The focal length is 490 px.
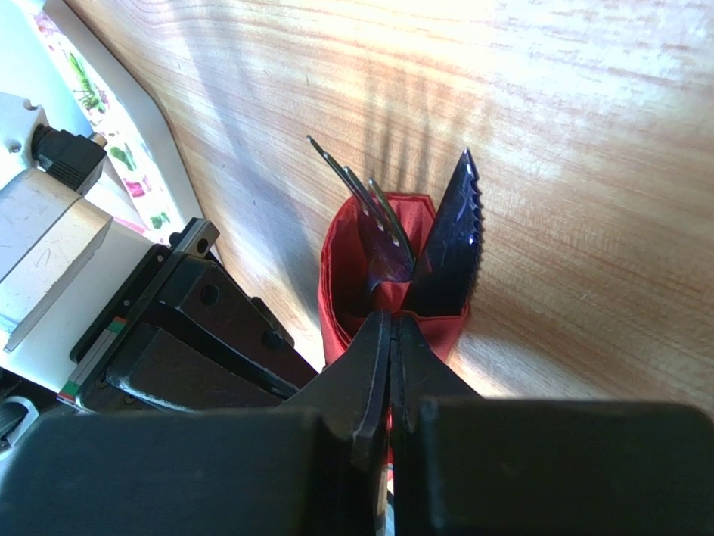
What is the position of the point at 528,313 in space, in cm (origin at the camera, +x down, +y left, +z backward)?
(1.0, -3.7, -10.4)

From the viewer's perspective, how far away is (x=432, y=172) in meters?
0.105

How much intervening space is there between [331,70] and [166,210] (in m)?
0.479

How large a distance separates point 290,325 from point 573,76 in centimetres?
27.4

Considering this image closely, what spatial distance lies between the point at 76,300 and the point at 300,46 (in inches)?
4.39

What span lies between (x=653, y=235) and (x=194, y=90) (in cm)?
19.6

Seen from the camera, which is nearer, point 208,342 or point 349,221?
point 349,221

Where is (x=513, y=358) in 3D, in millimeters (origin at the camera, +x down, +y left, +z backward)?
(23, -39, -119)

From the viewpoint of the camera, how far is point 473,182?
9.4 cm

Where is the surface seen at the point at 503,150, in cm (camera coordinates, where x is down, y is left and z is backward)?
(-2.1, -2.6, -8.4)

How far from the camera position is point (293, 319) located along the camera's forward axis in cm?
30.4

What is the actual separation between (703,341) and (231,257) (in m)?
0.322

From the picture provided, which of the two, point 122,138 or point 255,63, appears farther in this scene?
point 122,138

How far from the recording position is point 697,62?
0.052m

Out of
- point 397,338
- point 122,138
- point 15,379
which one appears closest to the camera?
point 397,338

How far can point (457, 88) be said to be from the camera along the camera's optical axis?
8.5 cm

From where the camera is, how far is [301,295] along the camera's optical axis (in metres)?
0.258

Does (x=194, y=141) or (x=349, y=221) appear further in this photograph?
(x=194, y=141)

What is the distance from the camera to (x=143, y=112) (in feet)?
0.916

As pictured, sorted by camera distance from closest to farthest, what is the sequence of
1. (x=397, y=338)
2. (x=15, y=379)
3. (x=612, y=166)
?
1. (x=612, y=166)
2. (x=397, y=338)
3. (x=15, y=379)

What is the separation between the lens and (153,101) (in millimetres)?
284

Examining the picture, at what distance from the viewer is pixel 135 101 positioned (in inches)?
10.94

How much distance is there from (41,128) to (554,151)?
141 mm
